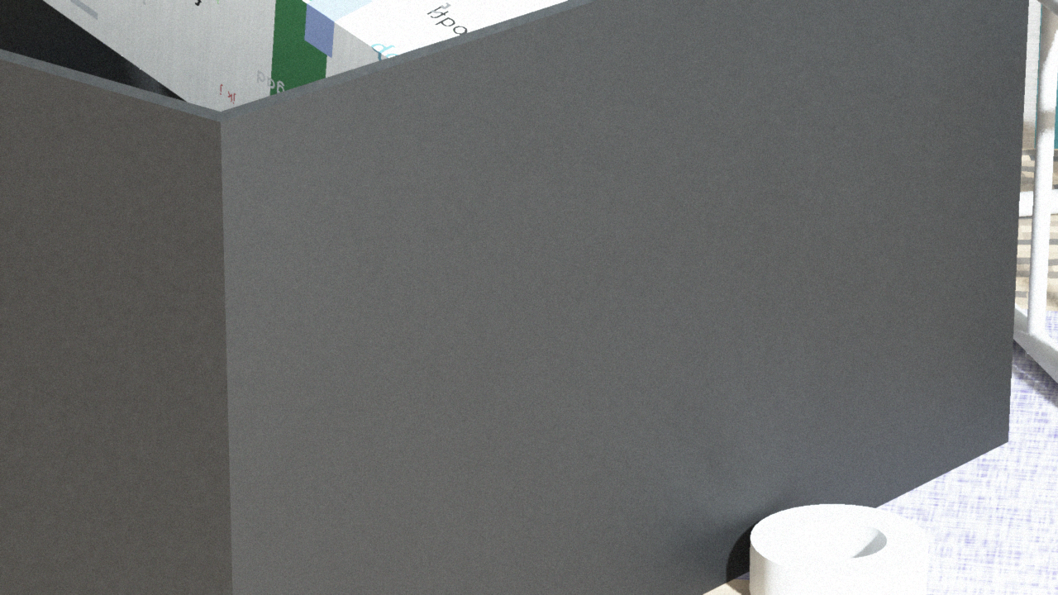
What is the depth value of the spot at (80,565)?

1.22 m.

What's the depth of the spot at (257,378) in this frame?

1.16 m.

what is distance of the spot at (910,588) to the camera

1.34 m.

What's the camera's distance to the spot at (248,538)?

1.18 m.

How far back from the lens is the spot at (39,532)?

1.23 m.

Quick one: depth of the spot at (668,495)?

1.33 m.

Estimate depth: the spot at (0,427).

1.23 m.

